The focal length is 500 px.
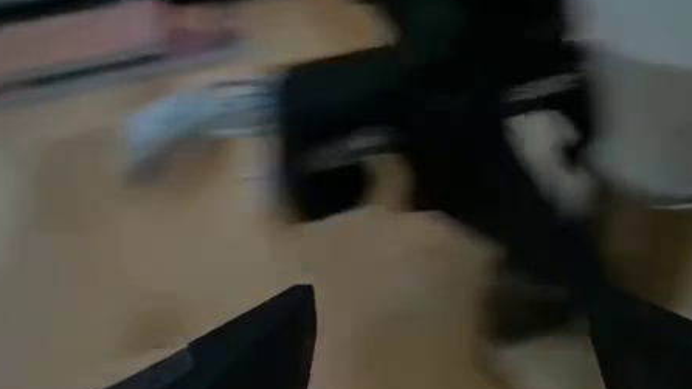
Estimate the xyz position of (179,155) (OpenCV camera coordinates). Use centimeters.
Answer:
(-9.9, -2.3, 32.1)

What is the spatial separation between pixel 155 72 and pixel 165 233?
0.20 m

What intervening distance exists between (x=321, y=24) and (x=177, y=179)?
8.70 inches

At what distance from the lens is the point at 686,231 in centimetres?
13.5

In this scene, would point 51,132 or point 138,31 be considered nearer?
point 51,132

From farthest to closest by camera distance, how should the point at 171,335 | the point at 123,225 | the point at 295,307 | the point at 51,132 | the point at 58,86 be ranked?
the point at 58,86, the point at 51,132, the point at 123,225, the point at 171,335, the point at 295,307

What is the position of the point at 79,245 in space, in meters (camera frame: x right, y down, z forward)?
(-0.132, 0.026, 0.268)

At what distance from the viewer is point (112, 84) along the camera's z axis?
1.354 ft

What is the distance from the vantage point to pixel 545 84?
0.18 metres

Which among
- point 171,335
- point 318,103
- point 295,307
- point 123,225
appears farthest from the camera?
point 123,225

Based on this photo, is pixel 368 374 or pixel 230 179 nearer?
pixel 368 374

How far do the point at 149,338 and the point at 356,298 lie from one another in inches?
3.37

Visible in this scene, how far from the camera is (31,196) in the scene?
1.018 ft

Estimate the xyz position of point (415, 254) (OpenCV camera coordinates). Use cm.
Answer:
(3.1, 2.7, 22.7)

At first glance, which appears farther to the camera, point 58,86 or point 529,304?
point 58,86

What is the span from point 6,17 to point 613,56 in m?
0.57

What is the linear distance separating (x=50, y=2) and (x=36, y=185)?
0.31 meters

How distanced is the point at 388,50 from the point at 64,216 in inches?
8.76

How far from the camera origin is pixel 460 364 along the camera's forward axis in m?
0.18

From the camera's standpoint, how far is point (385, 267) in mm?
224

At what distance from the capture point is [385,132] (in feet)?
0.52

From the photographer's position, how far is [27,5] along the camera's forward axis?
54.3 centimetres

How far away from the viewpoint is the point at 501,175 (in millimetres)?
155
